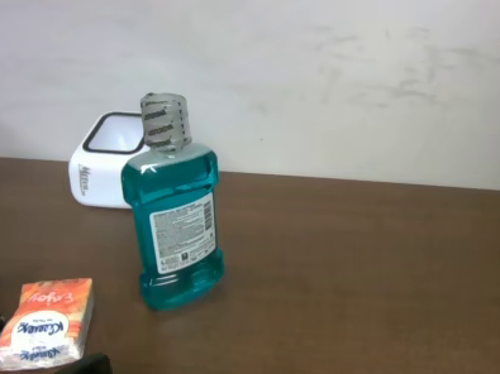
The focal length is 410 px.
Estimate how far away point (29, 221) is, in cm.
47.0
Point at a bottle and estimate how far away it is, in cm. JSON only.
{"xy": [170, 176], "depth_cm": 30.5}
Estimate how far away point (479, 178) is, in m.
0.638
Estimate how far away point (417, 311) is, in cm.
37.3
